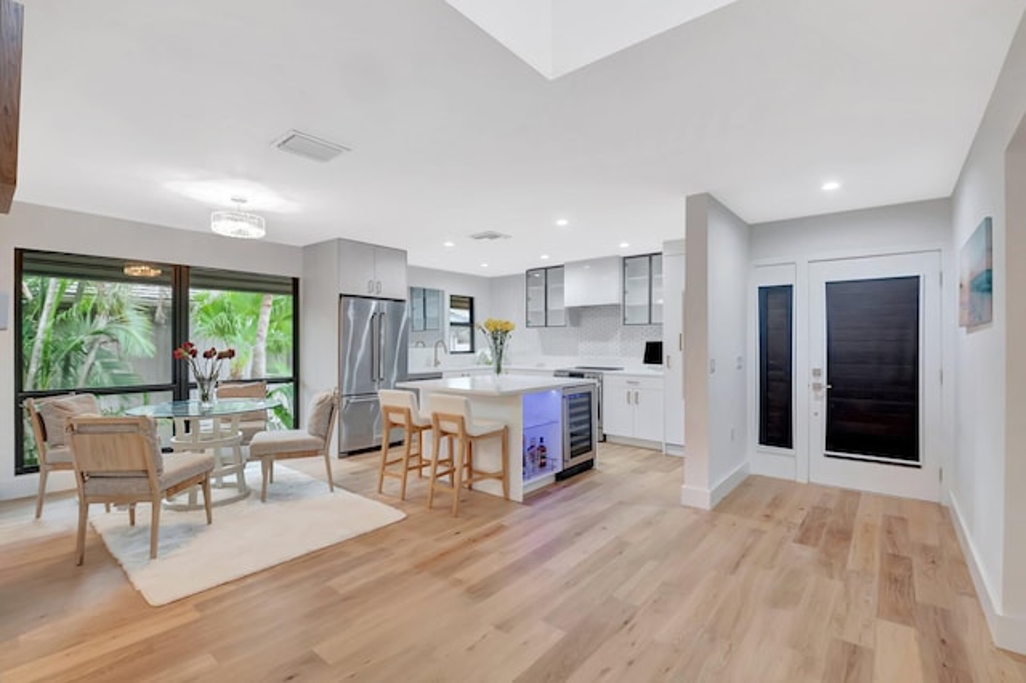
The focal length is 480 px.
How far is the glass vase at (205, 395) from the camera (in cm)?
402.0
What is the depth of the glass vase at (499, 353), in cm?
449.2
